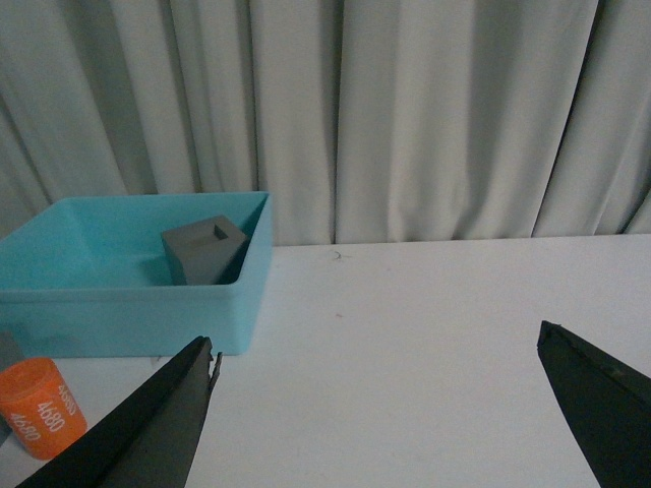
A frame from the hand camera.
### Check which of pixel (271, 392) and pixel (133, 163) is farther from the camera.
pixel (133, 163)

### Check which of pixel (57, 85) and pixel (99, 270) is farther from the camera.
pixel (99, 270)

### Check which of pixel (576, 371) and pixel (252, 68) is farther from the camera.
pixel (252, 68)

